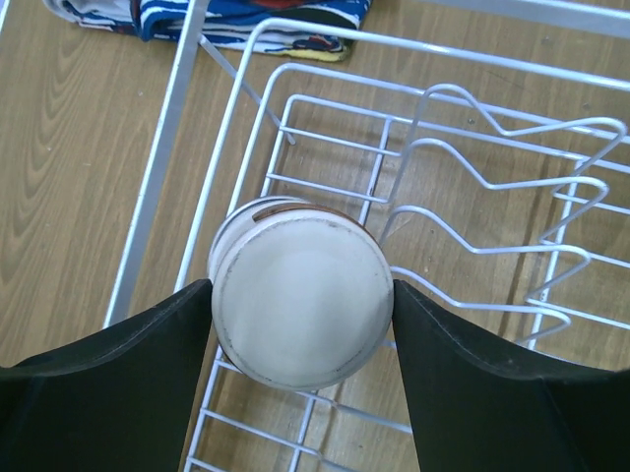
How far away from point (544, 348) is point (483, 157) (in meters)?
0.122

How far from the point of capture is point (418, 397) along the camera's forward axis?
0.365 feet

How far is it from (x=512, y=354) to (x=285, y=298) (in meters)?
0.071

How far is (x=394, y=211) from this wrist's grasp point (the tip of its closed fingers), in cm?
11.5

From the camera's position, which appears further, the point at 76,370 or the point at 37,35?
the point at 37,35

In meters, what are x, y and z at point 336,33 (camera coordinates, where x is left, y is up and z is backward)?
(-0.008, 0.092, -0.171)

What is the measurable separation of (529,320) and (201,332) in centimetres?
19.6

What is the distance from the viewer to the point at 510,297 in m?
0.235

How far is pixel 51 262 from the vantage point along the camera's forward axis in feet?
0.898

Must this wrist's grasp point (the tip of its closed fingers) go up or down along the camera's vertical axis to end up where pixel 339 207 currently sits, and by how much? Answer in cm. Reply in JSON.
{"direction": "up", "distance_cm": 4.0}

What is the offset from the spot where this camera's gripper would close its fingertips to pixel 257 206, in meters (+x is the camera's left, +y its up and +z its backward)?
(0.017, 0.032, -0.004)

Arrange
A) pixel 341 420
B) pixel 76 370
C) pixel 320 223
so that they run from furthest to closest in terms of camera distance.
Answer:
pixel 341 420 → pixel 320 223 → pixel 76 370

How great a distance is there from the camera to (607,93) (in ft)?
0.762

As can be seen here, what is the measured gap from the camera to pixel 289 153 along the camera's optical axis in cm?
25.6

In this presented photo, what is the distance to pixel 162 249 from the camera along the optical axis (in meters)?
0.264

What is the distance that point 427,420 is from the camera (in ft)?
0.336

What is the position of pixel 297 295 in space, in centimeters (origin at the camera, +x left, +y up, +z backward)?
(0.7, -1.8, -12.9)

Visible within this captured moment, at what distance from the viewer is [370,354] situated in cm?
13.7

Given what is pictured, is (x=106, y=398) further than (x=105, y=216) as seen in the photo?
No

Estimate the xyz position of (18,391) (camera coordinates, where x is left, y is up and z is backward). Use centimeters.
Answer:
(4.3, -2.2, -5.4)

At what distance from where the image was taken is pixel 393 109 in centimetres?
24.8

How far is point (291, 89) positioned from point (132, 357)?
8.43 inches

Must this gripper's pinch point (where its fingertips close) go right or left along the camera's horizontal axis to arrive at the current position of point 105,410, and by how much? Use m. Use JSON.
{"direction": "left", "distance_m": 0.036}

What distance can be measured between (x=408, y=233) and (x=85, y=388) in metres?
0.203

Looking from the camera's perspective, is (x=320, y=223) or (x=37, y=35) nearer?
(x=320, y=223)

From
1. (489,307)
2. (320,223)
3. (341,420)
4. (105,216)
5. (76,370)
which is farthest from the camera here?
(105,216)

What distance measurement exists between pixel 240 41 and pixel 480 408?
26.2cm
